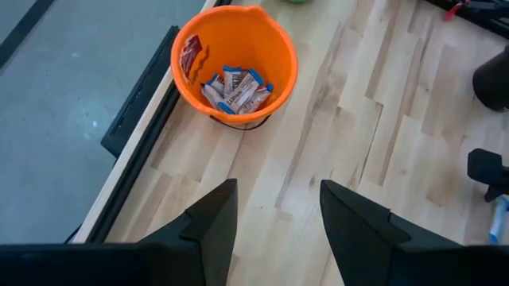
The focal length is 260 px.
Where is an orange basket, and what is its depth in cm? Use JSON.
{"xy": [232, 36], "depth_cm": 39.9}
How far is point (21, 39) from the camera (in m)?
1.28
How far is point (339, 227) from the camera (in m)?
0.09
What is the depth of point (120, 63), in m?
1.31
